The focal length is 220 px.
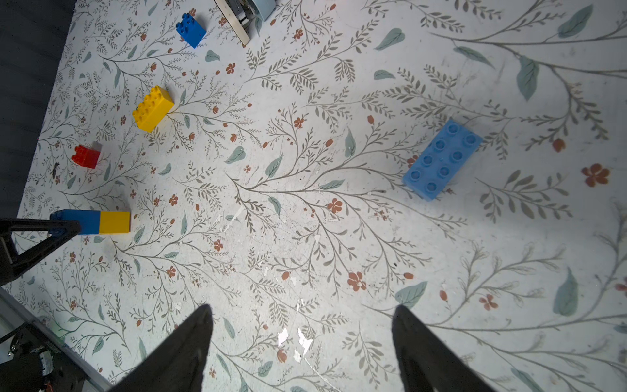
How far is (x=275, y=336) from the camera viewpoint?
249 mm

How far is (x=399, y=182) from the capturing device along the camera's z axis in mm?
225

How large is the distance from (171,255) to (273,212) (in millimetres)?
171

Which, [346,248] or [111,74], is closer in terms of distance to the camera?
[346,248]

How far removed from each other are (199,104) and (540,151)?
40.1 cm

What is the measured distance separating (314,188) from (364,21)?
0.193 m

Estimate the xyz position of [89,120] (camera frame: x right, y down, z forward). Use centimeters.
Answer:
(-42.0, -13.0, 43.0)

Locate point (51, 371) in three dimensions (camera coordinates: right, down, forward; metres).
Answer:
(-0.412, 0.275, 0.359)

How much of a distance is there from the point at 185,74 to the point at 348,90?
0.886 ft

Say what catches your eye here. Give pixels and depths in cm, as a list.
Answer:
- toy block (101, 222): 30.8 cm
- red brick (87, 156): 38.9 cm
- light blue brick (443, 159): 19.6 cm

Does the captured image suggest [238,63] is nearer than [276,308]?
No

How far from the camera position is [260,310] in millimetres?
259

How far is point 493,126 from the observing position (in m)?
0.203

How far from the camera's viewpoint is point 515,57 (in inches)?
8.00

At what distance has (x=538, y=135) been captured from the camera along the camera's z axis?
19.1cm

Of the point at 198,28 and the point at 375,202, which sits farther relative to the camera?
the point at 198,28

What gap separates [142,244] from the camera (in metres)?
0.339

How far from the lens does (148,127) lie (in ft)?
1.174
